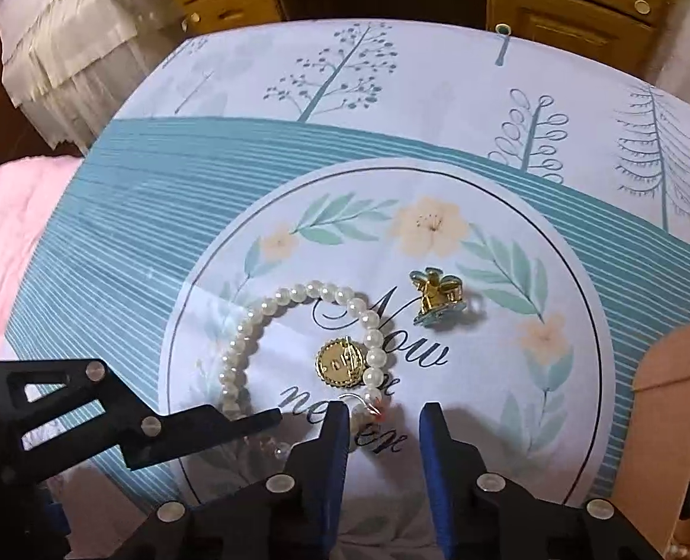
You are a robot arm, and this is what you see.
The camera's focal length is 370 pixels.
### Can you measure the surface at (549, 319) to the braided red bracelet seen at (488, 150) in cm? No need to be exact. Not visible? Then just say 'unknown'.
unknown

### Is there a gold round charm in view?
yes

